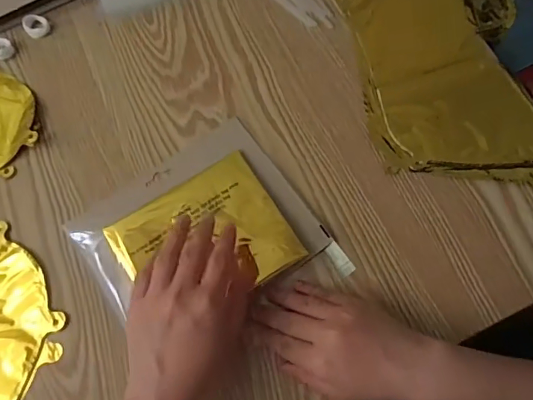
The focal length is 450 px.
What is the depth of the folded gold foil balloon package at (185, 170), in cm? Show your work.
Opposite edges: (112, 309), (297, 191)
Real size ≈ 20.0 cm
Apparent size = √((297 - 112)² + (309 - 191)²) = 219 px
Distance = focal length × real size / apparent size = 450 × 20.0 / 219 = 41.1 cm
